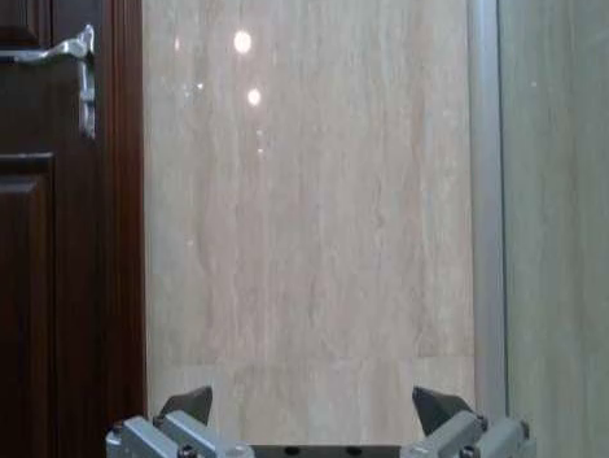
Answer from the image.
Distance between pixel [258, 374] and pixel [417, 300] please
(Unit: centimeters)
25.8 centimeters
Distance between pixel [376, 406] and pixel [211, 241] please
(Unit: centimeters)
31.2 centimeters
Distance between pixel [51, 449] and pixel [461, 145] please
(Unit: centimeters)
78.4 centimeters
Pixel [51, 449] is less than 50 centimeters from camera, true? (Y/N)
N
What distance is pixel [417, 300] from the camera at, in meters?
0.650 meters
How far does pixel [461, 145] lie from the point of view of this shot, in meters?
0.673 meters
